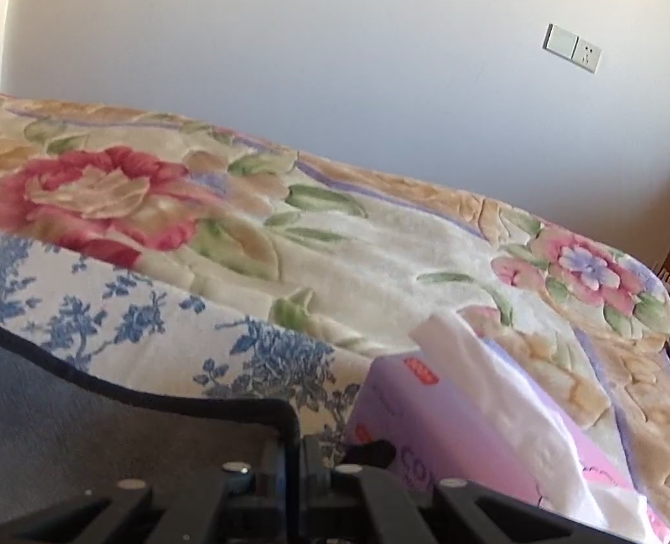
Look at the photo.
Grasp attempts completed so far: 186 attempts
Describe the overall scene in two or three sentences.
A bed or similar soft surface is covered with a floral quilted fabric, and a pack of tissues rests near the front with a tissue sticking out. A plain pale wall with a switch and socket is behind it. Dark gripper parts are visible along the bottom edge, next to a grey piece with a black border.
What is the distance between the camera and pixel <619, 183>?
129.7 centimeters
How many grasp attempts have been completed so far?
So far, 186 attempts have been completed.
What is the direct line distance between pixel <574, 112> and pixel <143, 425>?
143.2 centimeters
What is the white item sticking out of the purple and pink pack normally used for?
It is normally used for wiping hands, faces or small spills.
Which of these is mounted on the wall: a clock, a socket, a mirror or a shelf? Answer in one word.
Socket
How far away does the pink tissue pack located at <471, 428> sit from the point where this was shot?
17.8 centimeters
